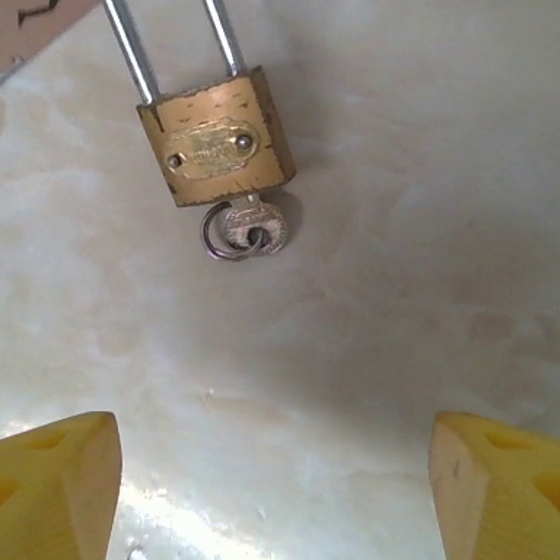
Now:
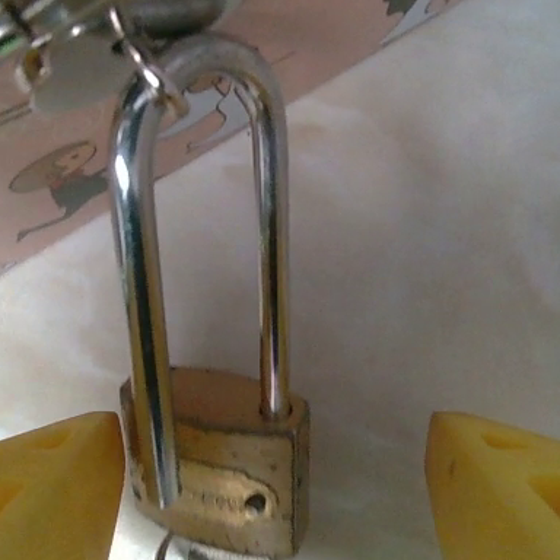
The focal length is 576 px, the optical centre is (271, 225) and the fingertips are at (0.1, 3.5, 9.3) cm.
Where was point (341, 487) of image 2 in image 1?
[321, 136]
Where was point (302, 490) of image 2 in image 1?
[275, 125]
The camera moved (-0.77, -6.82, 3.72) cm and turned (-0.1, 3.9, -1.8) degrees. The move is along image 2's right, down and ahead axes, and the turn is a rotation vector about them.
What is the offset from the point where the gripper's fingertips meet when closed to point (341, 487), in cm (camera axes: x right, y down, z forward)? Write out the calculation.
In image 1: (321, 136)
Lens distortion: small
Corrected for the turn = (321, 136) rotated by (0.1, -3.9, 1.8) degrees = (284, 136)
Shift in y = 136 - 487 = -351 px
Pixels from centre = 136 - 225 = -89 px
Depth = (focal length × move down - pixels from centre × move ahead) / shift = (576 × (-6.82) - (-89) × 3.72) / (-351) = (-3928.32 - (-331.08)) / (-351) = -3597.24 / (-351) = 10.2 cm
Right of the camera = (x - centre x) × depth / focal length = (341 - 271) × 10.2 / 576 = 1.2 cm
Down from the camera = (y - centre y) × depth / focal length = (487 - 225) × 10.2 / 576 = 4.6 cm
Offset = (right, down, depth) - fingertips = (1.2, 4.6, 10.2) - (0.1, 3.5, 9.3) = (1.1, 1.1, 0.9) cm
Between the fingers? maybe
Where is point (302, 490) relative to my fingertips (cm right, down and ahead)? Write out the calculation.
In image 1: (275, 125)
Lens distortion: small
Corrected for the turn = (275, 125) rotated by (0.1, -3.9, 1.8) degrees = (239, 123)
Shift in y = 123 - 490 = -367 px
Pixels from centre = 123 - 225 = -102 px
Depth = (focal length × move down - pixels from centre × move ahead) / shift = (576 × (-6.82) - (-102) × 3.72) / (-367) = (-3928.32 - (-379.44)) / (-367) = -3548.88 / (-367) = 9.7 cm
Right of the camera = (x - centre x) × depth / focal length = (302 - 271) × 9.7 / 576 = 0.5 cm
Down from the camera = (y - centre y) × depth / focal length = (490 - 225) × 9.7 / 576 = 4.5 cm
Offset = (right, down, depth) - fingertips = (0.5, 4.5, 9.7) - (0.1, 3.5, 9.3) = (0.4, 1.0, 0.4) cm
Between the fingers? maybe
